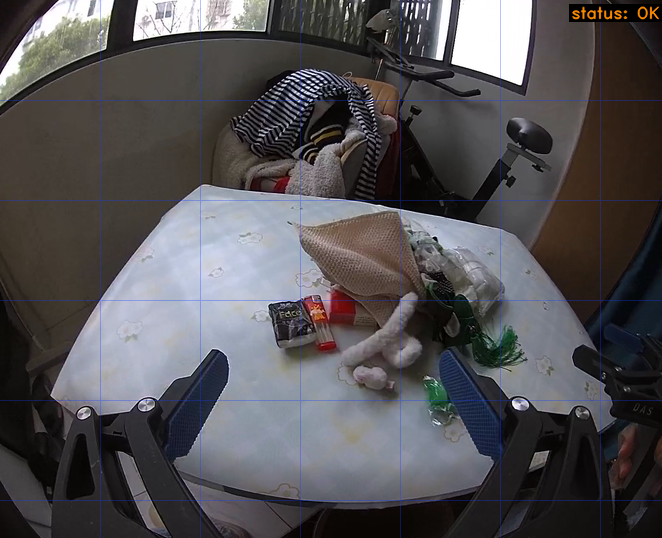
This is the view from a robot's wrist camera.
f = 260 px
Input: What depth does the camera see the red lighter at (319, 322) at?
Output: 31.3 centimetres
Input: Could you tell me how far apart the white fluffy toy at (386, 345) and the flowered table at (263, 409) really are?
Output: 14.7 centimetres
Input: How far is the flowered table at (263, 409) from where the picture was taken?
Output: 22.9 centimetres
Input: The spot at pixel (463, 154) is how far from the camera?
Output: 110.8 centimetres
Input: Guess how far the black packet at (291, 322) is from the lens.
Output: 29.5 centimetres
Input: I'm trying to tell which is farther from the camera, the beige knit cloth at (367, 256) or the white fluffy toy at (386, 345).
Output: the beige knit cloth
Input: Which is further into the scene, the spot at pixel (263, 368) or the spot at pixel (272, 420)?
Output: the spot at pixel (263, 368)
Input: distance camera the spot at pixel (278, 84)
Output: 76.9 centimetres
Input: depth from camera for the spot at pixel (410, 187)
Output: 113.3 centimetres
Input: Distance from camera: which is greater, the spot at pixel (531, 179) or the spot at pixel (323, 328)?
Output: the spot at pixel (531, 179)
